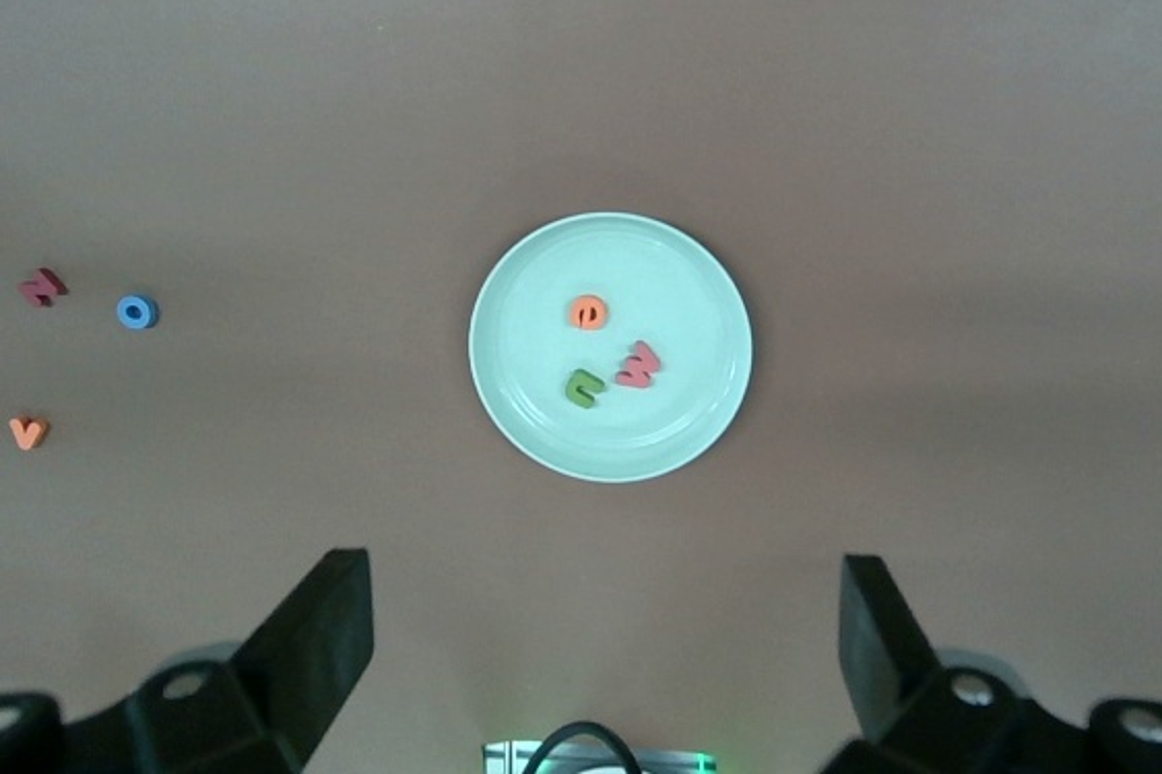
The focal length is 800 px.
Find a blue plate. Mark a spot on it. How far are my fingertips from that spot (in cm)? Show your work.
Where the fingertips would meet: at (613, 572), depth ≈ 16.4 cm
Blue plate: at (671, 298), depth ≈ 56.7 cm
Forward = object depth - fingertip depth = 56.7 - 16.4 = 40.3 cm
Right of the fingertips ≈ 1.5 cm
Down from the fingertips ≈ -4.8 cm
Distance = √(forward² + right² + down²) = √(40.3² + 1.5² + (-4.8)²) = 40.6 cm
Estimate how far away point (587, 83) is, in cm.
54.0
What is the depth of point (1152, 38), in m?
0.523
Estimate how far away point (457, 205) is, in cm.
56.2
